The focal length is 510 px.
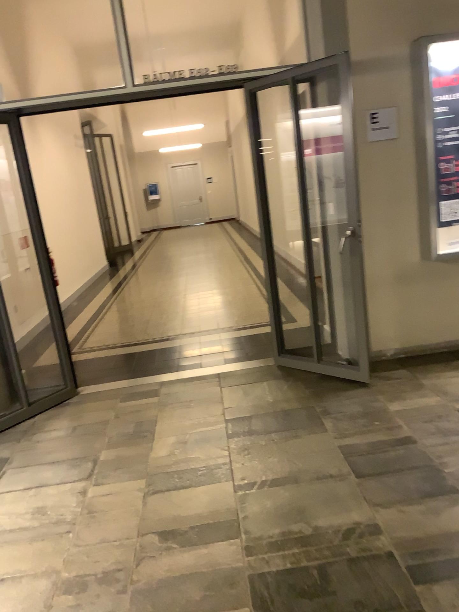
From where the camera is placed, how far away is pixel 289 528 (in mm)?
2178

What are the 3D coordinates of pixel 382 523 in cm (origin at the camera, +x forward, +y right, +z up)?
(214, 64, -94)

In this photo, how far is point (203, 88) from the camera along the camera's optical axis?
12.2 feet

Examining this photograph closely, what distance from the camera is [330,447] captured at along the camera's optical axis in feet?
9.06

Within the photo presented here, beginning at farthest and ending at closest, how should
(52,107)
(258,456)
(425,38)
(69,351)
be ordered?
(69,351), (52,107), (425,38), (258,456)

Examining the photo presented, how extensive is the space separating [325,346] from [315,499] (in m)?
1.58

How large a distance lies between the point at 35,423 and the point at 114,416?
55cm

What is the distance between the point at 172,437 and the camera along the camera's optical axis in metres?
3.10

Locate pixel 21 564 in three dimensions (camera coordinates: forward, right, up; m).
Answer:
(2.19, -0.89, -1.14)

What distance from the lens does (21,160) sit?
11.8 ft

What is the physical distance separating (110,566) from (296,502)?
33.6 inches

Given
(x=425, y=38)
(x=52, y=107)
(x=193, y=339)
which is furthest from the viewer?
(x=193, y=339)

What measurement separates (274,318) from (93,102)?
2.07 m

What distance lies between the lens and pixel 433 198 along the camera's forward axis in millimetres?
3643

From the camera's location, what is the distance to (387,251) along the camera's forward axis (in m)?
3.77

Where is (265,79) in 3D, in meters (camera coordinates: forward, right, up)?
(3.63, 0.26, 1.57)

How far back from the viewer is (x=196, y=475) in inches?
105

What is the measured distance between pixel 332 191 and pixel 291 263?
3.23ft

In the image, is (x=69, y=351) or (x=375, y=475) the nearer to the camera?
(x=375, y=475)

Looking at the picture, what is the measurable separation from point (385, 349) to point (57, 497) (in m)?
2.54

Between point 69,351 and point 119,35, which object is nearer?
point 119,35

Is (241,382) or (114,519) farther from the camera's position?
(241,382)

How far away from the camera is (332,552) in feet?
6.61
